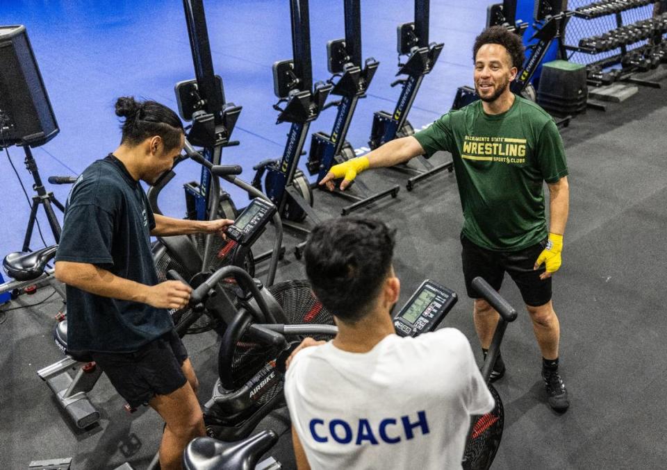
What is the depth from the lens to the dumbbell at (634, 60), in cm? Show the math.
Edges: (621, 63), (650, 63)
Physical span across the view: about 38.3 cm
Span in the image = 650 - 621 = 29 px
Focal length: about 600 px
Distance = focal length * physical span / span in the image = 600 * 38.3 / 29 = 792.4 cm
